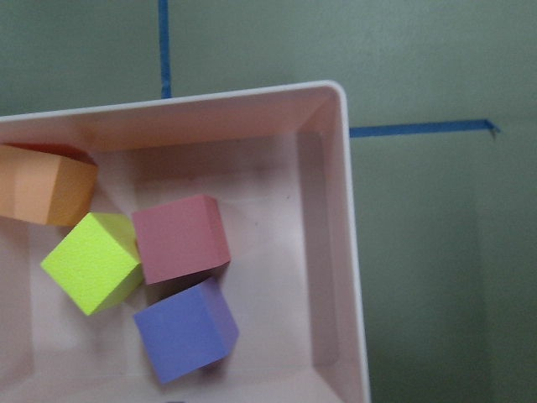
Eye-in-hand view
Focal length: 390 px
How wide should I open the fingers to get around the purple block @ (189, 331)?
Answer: 8.1 cm
